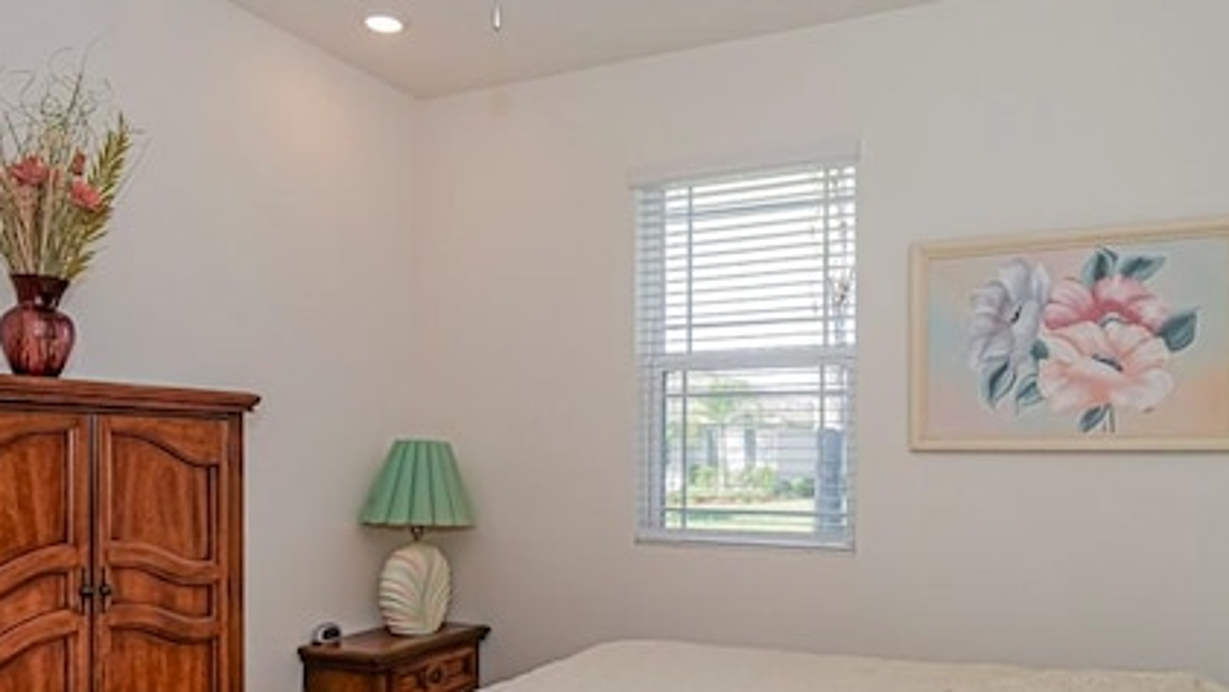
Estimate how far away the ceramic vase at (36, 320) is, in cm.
232.4
